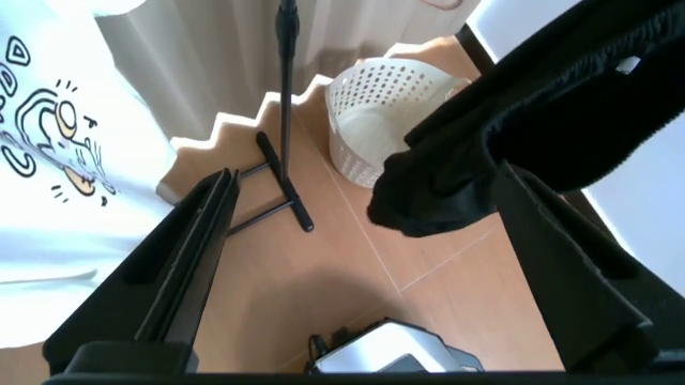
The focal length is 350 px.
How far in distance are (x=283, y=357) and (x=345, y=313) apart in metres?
0.249

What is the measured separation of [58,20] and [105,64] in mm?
105

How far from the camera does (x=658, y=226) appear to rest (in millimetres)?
1179

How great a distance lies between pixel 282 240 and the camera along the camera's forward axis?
125.1 centimetres

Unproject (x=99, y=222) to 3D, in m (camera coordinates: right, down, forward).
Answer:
(-0.344, 0.042, 0.496)

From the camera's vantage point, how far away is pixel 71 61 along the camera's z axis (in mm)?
480

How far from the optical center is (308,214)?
4.167ft

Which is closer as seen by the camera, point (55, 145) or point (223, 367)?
point (55, 145)

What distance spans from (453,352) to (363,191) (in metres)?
0.628

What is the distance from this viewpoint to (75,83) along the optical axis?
0.497 m

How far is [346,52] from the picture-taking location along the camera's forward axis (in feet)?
4.279

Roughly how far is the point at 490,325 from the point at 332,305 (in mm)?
601

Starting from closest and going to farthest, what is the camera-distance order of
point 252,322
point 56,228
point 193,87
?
point 56,228 → point 193,87 → point 252,322

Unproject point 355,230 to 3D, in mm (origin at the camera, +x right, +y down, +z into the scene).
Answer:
(58, 138, 1312)

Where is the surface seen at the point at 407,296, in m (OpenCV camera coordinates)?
(0.243, 0.376, 1.277)

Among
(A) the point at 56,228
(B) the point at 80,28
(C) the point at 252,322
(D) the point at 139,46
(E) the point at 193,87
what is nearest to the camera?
(A) the point at 56,228

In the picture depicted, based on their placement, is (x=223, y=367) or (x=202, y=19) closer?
(x=202, y=19)

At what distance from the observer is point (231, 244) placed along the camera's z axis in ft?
3.967

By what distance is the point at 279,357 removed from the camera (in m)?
1.151

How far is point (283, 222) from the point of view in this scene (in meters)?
1.269

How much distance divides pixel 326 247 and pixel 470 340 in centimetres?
62.2

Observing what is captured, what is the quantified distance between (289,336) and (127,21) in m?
0.982

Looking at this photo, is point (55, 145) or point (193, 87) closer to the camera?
point (55, 145)
